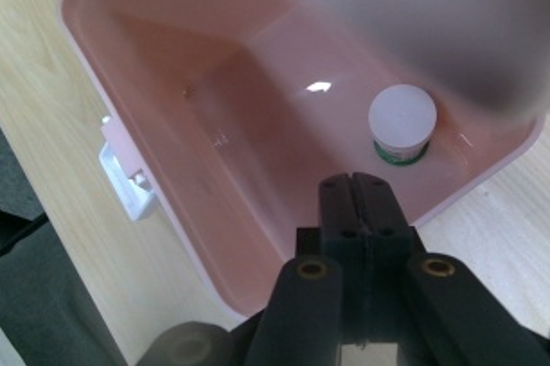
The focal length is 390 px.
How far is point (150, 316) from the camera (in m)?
0.293
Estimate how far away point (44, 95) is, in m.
0.357
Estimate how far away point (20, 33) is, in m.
0.378
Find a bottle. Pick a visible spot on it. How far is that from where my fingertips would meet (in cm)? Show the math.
Where the fingertips would meet: at (346, 205), depth ≈ 11.2 cm
Bottle: at (401, 122), depth ≈ 23.2 cm
Forward = object depth − fingertip depth = 23.2 − 11.2 = 12.0 cm
Right of the fingertips ≈ 4.2 cm
Down from the fingertips ≈ -4.2 cm
Total distance = √(forward² + right² + down²) = √(12.0² + 4.2² + (-4.2)²) = 13.4 cm
